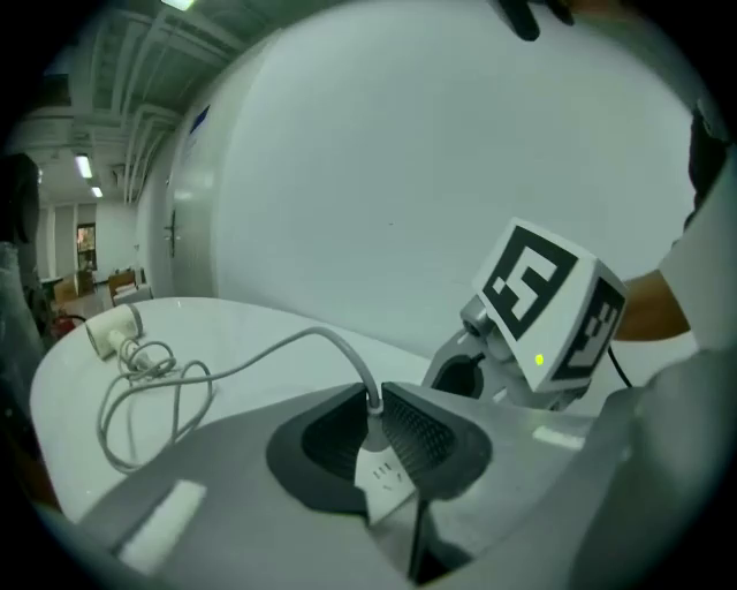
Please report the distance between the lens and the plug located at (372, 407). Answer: 0.101 m
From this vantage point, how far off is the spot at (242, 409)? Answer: 0.161 m
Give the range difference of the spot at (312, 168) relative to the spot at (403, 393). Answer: 0.259 m
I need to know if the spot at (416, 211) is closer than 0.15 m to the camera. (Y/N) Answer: N
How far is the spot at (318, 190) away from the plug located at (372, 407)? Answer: 0.423 m
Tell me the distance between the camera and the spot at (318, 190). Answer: 0.357 m
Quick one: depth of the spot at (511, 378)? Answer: 0.090 m
